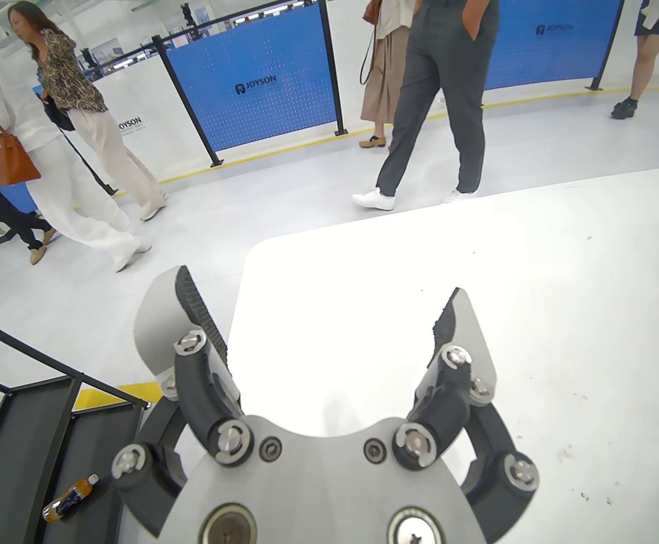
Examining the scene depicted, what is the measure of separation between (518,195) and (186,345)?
0.58 m

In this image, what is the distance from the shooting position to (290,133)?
2554 millimetres

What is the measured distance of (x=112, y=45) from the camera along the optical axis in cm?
230.0

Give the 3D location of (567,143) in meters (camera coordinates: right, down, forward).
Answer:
(1.899, -1.049, 1.734)

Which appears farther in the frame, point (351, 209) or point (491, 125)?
point (491, 125)

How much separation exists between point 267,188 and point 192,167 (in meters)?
1.28

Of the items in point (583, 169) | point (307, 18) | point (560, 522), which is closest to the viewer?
point (560, 522)

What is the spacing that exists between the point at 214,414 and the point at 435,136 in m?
2.72

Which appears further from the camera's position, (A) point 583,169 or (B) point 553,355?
(A) point 583,169

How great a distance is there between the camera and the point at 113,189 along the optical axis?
3037 millimetres

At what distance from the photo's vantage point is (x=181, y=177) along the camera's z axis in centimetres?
275.8

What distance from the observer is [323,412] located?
0.27 m

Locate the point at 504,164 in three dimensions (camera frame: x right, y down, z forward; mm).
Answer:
(1321, -828, 1697)

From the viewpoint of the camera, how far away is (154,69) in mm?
2087

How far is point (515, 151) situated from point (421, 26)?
1.34 metres

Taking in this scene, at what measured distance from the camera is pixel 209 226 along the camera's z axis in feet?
6.41

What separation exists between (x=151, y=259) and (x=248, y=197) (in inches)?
36.14

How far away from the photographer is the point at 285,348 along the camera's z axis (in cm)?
32.7

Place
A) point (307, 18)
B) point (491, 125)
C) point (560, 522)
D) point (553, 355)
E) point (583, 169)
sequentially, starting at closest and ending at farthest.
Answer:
point (560, 522) < point (553, 355) < point (583, 169) < point (307, 18) < point (491, 125)

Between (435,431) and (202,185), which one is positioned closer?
(435,431)

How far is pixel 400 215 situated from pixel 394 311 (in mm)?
218

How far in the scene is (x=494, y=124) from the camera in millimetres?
2129

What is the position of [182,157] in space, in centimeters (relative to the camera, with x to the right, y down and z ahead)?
(-155.8, -137.5, 270.3)
